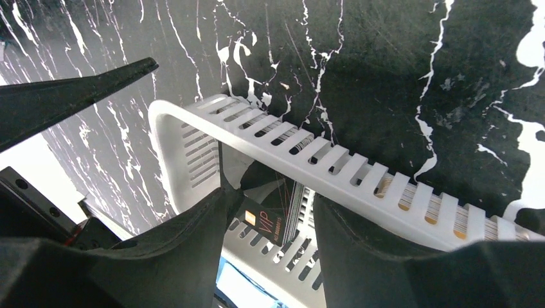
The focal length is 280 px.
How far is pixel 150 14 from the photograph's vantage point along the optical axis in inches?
6.69

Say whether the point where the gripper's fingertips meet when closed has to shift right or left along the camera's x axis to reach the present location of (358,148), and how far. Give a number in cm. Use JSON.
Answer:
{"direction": "right", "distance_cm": 4.2}

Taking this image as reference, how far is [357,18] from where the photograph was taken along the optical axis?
103 millimetres

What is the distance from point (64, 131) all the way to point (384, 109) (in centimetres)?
49.0

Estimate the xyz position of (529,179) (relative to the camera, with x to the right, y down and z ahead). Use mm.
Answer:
(90, 8, 97)

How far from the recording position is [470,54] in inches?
3.49

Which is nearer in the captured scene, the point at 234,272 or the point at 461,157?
the point at 461,157

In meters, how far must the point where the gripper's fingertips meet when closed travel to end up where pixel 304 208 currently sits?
0.033

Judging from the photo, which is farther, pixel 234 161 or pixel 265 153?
pixel 234 161

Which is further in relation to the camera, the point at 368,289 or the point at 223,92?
the point at 223,92

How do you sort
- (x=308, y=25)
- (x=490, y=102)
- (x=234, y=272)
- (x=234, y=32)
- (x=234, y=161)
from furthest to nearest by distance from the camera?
(x=234, y=272), (x=234, y=161), (x=234, y=32), (x=308, y=25), (x=490, y=102)

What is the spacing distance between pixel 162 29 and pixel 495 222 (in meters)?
0.196

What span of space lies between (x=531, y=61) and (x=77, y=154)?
0.547 meters

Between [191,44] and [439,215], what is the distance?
5.98 inches

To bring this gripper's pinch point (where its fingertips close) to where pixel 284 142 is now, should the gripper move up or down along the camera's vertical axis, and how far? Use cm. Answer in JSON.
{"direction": "up", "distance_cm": 2.6}

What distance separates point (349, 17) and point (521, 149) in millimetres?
75

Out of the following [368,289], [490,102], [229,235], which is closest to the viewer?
[368,289]

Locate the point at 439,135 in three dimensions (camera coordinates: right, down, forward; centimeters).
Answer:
(6.4, -0.8, 10.7)

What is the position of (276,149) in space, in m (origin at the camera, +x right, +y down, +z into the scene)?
(0.002, -0.003, 0.123)

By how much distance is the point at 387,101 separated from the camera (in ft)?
0.368

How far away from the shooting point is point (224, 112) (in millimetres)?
143

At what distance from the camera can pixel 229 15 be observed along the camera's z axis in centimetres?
13.5

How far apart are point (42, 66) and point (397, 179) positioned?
16.21 inches

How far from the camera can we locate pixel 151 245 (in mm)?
72

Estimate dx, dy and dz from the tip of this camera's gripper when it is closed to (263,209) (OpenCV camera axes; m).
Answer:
(-0.004, 0.013, 0.020)

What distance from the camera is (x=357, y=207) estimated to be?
10.4cm

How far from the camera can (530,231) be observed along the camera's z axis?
0.104 metres
